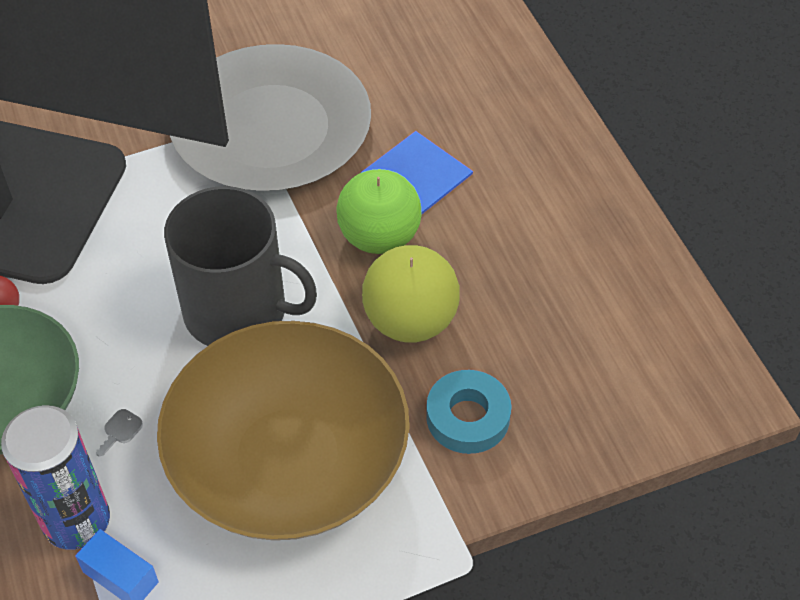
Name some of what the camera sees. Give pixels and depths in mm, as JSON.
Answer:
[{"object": "key", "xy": [120, 429], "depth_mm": 1047}, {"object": "bowl", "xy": [283, 430], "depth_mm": 1046}]

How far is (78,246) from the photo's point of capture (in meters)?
1.153

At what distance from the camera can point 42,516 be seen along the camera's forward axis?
3.091ft

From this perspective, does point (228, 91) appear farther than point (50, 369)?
Yes

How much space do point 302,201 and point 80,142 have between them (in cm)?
22.6

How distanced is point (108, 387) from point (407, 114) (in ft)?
1.337

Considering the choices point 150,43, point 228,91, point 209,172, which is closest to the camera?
point 150,43

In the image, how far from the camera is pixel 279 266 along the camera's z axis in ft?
3.408

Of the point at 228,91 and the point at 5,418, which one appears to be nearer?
the point at 5,418

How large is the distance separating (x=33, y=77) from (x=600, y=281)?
51.6 cm

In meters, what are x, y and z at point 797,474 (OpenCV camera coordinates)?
(0.574, 0.252, 1.845)

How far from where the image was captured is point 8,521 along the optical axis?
100.3 centimetres

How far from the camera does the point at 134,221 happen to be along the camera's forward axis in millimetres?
1183

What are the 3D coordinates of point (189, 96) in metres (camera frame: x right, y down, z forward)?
(-0.166, -0.160, 1.006)

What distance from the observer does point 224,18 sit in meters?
1.348

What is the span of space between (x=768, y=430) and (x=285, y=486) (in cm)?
39.8

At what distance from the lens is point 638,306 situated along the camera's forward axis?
44.36 inches

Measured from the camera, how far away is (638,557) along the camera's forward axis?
176.8 centimetres
